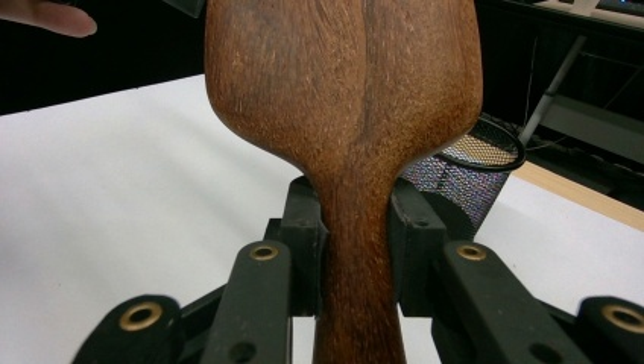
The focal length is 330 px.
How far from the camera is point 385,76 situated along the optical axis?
0.239 feet

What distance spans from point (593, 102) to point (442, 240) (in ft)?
6.791

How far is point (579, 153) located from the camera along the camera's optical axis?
5.947ft

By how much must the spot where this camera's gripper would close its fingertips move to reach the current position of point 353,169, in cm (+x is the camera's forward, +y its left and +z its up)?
(-3.9, 0.2, 0.9)

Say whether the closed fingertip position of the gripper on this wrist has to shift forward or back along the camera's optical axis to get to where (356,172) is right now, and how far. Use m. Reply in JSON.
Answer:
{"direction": "back", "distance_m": 0.039}

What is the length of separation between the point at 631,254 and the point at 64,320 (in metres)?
0.470

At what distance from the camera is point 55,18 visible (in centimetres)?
18.0

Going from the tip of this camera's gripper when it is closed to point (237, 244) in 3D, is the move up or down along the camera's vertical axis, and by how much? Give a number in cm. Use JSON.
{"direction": "down", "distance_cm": 4.6}

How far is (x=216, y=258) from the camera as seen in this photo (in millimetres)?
258

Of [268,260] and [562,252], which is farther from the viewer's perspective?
[562,252]

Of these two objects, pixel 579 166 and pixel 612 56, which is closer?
pixel 612 56

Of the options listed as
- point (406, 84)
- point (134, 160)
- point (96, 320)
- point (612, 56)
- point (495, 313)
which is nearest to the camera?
point (495, 313)

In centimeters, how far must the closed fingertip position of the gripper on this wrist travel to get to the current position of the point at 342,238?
3.7

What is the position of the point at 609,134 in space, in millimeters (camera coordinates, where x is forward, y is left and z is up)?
(1363, -1200, 198)

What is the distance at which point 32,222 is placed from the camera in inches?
10.40

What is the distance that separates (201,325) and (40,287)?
0.766 ft

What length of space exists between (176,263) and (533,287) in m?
0.287

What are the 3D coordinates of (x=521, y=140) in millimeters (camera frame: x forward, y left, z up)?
(1548, -945, 195)

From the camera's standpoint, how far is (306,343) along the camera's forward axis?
0.700ft

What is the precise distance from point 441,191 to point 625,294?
0.617ft

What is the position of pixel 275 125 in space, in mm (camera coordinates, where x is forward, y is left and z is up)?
(74, 10, 13)

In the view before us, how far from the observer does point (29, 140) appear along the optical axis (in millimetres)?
347

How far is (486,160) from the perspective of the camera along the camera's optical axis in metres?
0.278

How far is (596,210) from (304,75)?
0.471 m

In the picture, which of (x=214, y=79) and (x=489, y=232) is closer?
(x=214, y=79)

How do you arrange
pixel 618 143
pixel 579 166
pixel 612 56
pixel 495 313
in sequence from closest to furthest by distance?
pixel 495 313 < pixel 618 143 < pixel 612 56 < pixel 579 166

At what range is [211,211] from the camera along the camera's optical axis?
0.298m
